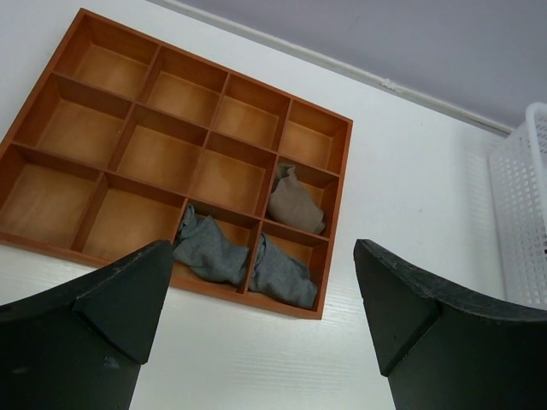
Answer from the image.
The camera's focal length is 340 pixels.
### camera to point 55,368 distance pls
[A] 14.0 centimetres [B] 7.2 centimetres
B

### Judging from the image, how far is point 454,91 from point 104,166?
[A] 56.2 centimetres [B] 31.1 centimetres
A

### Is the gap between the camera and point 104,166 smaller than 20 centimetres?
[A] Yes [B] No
B

